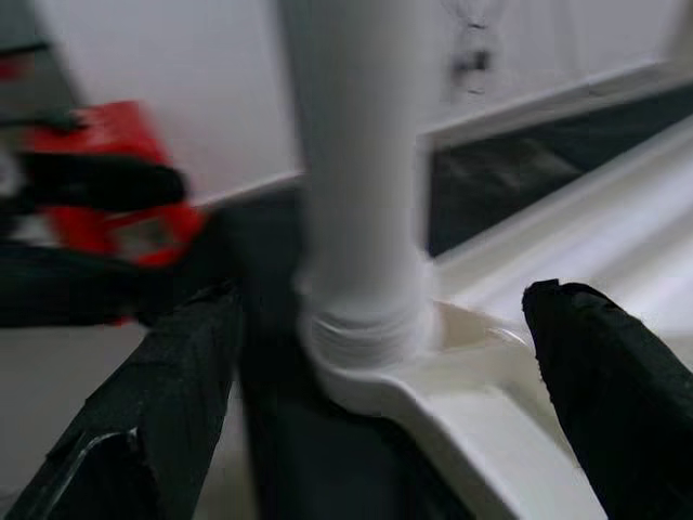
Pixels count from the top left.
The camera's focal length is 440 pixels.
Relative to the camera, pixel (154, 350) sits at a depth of 7 centimetres.
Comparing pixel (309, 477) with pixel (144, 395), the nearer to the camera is pixel (144, 395).
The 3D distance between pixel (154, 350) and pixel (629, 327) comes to 8 centimetres.
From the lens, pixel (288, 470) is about 19 centimetres away.
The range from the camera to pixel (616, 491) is 7 centimetres.
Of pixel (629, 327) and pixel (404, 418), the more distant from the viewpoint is pixel (404, 418).
